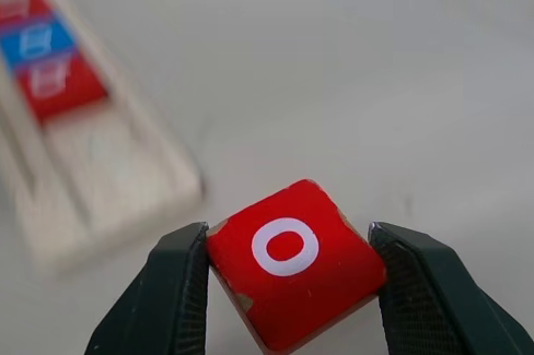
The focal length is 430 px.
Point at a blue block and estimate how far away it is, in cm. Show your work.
Location: (27, 44)
Edges: (3, 52), (67, 30)
Size in pixels = sqrt((67 - 3)^2 + (52 - 30)^2) = 68 px
Actual size ≈ 2.9 cm
Depth = focal length * actual size / size in pixels = 430 * 2.9 / 68 = 18.3 cm
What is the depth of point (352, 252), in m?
0.094
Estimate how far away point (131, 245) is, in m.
0.141
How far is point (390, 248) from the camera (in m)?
0.092
